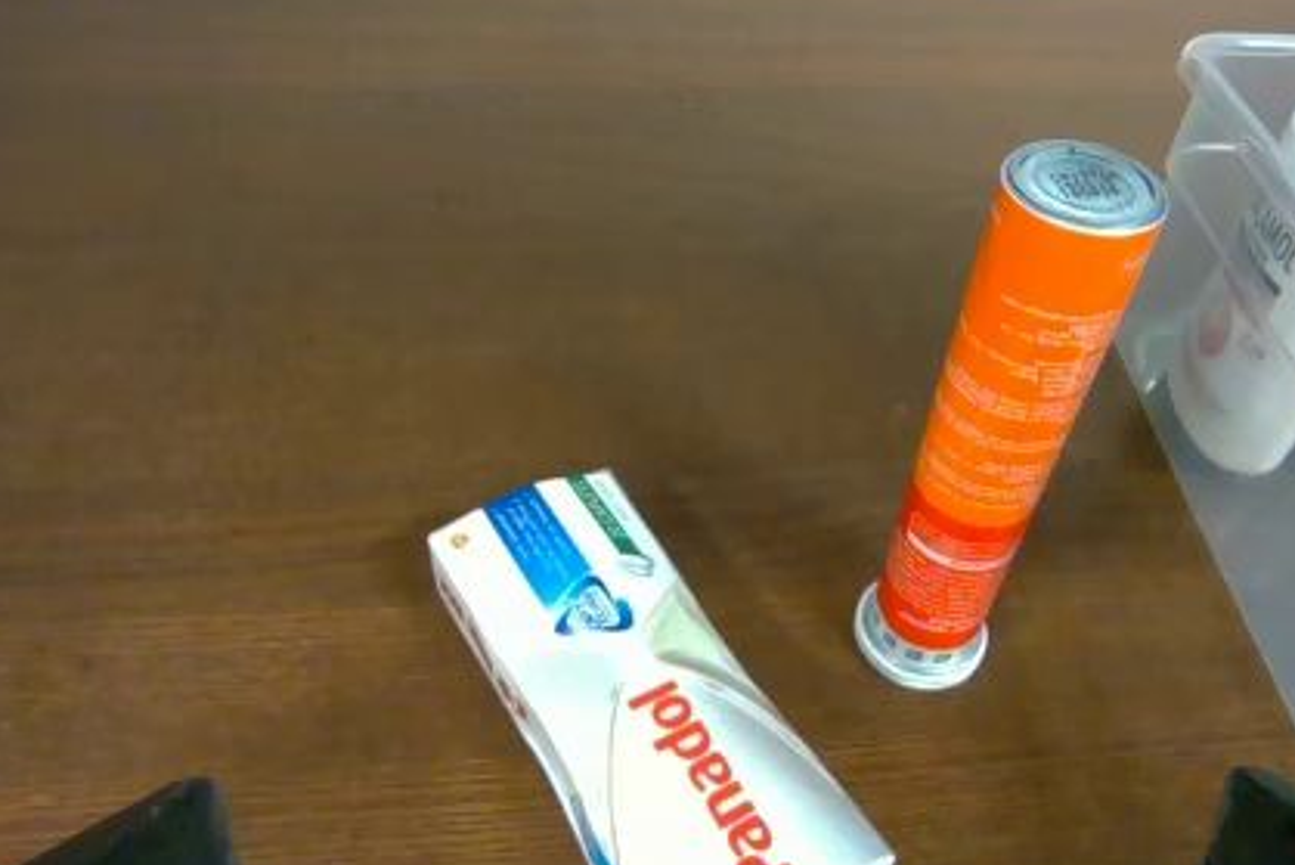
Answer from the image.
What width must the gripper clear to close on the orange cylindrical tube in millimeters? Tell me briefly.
25 mm or so.

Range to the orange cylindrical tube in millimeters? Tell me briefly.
Approximately 160 mm.

